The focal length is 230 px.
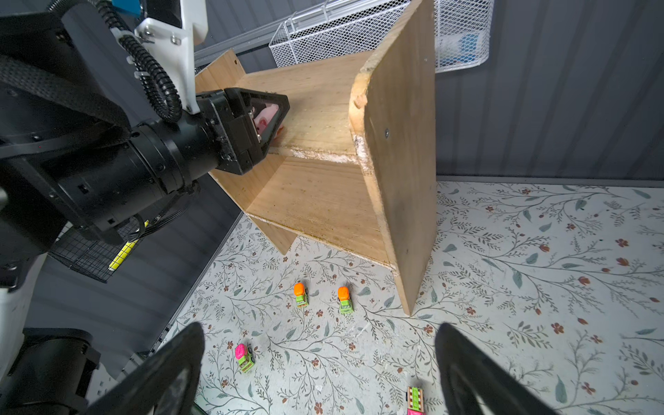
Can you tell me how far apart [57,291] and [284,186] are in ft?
1.96

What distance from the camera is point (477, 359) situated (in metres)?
0.07

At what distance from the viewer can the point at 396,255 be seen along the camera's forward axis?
0.33 m

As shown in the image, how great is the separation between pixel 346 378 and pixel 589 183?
67.7 cm

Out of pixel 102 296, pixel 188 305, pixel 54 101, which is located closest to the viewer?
pixel 54 101

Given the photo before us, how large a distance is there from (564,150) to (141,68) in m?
0.78

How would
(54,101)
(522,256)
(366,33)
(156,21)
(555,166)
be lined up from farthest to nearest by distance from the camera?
(555,166), (522,256), (366,33), (156,21), (54,101)

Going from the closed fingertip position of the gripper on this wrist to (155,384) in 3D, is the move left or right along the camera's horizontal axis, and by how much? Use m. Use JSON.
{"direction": "left", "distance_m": 0.045}

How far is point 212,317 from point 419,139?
70.3cm

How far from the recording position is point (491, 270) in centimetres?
49.5

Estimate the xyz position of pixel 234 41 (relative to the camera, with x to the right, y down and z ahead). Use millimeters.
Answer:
(-231, -408, 633)

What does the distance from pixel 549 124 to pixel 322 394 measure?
0.72 metres

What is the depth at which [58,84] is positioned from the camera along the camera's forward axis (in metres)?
0.13

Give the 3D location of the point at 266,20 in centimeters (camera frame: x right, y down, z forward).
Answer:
(-13.2, -41.9, 57.5)

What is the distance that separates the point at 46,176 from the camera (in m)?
0.14

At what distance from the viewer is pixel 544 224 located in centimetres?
51.2

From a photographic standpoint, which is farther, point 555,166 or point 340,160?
point 555,166

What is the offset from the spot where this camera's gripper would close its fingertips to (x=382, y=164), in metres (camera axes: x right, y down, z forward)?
(0.062, -0.085, 0.134)

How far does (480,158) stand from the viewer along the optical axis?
62.3cm

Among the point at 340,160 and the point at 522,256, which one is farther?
the point at 522,256

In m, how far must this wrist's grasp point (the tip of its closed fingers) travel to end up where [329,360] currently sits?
0.49

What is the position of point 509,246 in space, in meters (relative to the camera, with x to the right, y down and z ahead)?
(0.416, 0.092, 0.511)

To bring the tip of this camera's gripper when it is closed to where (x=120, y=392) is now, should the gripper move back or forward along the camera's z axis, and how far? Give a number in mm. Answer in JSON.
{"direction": "back", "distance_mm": 34}

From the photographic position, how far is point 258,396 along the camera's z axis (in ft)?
1.68

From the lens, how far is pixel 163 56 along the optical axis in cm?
18.8

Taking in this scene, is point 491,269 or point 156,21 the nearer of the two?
point 156,21

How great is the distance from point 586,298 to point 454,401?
55.2 cm
